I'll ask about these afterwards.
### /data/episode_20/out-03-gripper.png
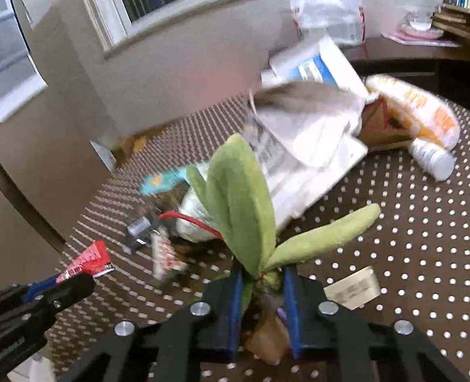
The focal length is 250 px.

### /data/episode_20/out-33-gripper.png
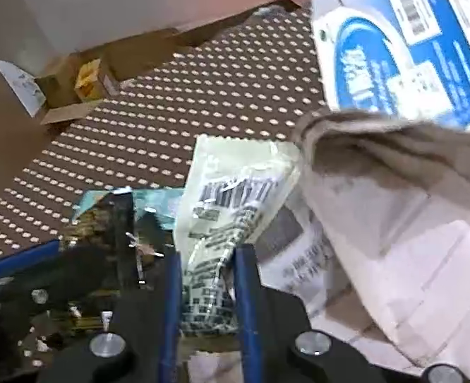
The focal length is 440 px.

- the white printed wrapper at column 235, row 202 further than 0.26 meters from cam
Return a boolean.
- False
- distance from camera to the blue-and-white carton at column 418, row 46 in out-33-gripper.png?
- 0.220 meters
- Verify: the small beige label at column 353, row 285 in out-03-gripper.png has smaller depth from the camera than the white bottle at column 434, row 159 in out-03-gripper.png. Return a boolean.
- True
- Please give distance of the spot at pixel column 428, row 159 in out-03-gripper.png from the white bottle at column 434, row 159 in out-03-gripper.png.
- 0.006 meters
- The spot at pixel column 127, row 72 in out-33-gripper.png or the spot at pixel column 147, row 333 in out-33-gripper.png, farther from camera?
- The spot at pixel column 127, row 72 in out-33-gripper.png
